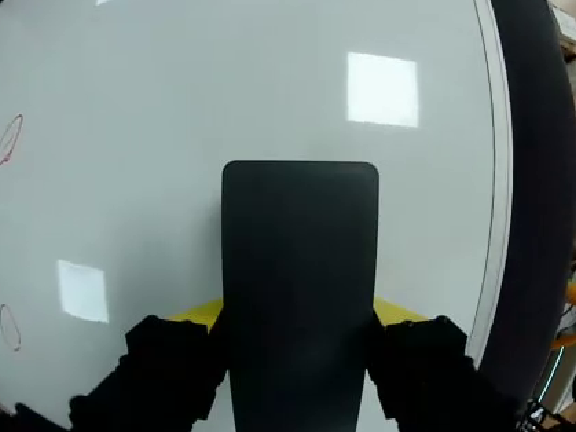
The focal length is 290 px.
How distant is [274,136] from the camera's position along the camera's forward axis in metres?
0.136

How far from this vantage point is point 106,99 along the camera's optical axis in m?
0.132

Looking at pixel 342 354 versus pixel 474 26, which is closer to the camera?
pixel 342 354

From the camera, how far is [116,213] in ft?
0.451

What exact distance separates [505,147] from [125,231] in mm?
226

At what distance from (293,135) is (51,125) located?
155 mm

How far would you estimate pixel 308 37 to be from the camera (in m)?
0.131

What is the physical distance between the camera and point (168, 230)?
139mm

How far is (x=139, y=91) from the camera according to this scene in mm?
132

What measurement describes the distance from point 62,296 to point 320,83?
0.204 meters

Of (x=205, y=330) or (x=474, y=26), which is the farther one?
(x=474, y=26)

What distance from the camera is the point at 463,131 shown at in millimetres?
137

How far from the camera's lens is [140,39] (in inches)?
5.08

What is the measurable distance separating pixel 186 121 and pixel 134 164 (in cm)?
3.6

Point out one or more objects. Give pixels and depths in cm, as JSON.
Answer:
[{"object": "eraser", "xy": [300, 290], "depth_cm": 8.6}]

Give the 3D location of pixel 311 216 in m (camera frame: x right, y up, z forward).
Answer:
(0.007, 0.000, 0.085)

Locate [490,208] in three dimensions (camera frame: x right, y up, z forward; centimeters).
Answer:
(11.9, 0.2, 14.1)

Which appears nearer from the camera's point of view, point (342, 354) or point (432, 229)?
point (342, 354)
